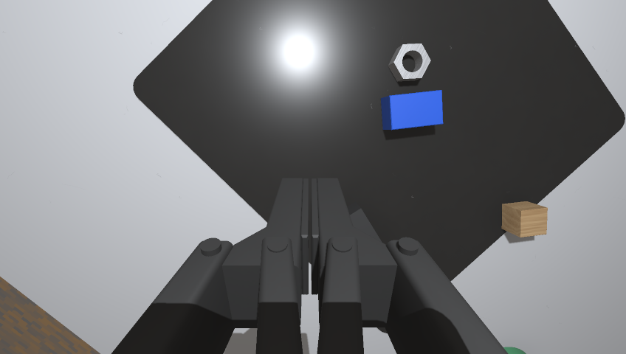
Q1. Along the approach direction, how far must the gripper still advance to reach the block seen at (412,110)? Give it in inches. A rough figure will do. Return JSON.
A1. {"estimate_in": 10}

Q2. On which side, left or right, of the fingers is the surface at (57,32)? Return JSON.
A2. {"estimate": "left"}

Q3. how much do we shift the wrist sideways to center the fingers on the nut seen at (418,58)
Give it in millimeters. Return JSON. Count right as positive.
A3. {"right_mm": 129}

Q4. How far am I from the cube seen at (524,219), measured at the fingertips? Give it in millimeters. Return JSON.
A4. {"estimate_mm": 383}

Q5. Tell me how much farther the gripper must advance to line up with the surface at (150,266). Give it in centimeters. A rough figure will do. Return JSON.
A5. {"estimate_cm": 20}

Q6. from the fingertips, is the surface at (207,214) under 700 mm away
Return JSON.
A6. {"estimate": true}

